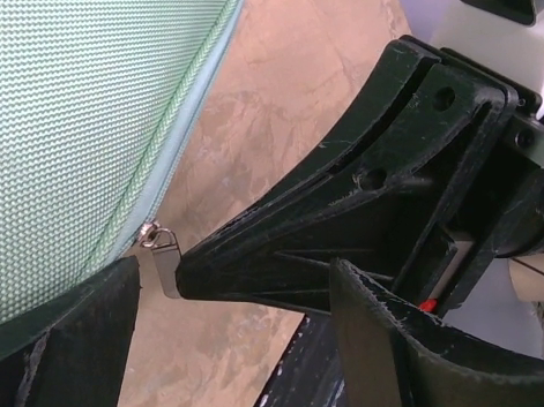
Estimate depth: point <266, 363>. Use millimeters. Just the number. 307
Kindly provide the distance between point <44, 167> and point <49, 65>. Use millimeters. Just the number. 28
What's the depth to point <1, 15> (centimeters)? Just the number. 10.8
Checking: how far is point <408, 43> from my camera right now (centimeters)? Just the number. 16.6
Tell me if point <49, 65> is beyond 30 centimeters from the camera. No.
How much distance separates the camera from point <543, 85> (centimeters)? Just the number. 14.2
